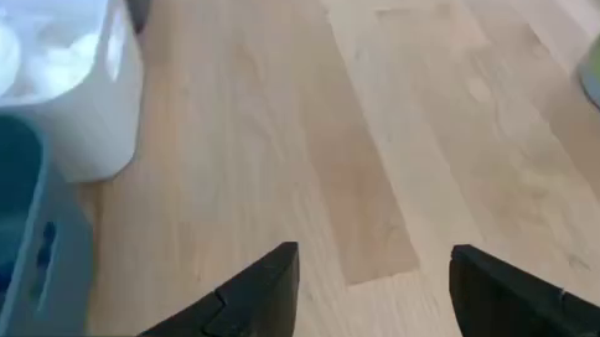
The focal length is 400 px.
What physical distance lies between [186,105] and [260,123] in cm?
5.9

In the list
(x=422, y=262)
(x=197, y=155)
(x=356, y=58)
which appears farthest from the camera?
(x=356, y=58)

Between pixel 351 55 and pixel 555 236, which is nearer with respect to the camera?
pixel 555 236

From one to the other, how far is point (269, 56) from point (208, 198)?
0.141 meters

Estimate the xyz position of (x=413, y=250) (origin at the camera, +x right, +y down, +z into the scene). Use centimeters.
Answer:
(7.1, 5.1, 24.1)

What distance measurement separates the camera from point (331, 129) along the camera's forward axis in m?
0.296

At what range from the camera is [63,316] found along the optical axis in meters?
0.189

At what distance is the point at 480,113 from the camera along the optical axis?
12.02 inches

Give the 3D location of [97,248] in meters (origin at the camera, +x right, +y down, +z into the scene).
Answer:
(-0.120, 0.048, 0.245)

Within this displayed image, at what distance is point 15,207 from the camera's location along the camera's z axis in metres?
0.245

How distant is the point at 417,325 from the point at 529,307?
0.546 feet

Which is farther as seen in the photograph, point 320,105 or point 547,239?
point 320,105

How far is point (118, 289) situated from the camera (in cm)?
23.1

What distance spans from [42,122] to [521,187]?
0.290m

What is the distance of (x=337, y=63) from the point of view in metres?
0.336

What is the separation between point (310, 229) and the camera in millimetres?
250

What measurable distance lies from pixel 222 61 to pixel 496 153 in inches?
8.93

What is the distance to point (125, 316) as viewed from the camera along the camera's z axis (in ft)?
0.729

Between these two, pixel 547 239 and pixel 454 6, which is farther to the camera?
pixel 454 6

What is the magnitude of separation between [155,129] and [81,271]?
0.379ft

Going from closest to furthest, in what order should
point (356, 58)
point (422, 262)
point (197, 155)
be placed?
point (422, 262), point (197, 155), point (356, 58)

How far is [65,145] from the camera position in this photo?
0.232m

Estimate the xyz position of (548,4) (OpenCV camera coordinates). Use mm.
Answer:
(250, -165, 388)
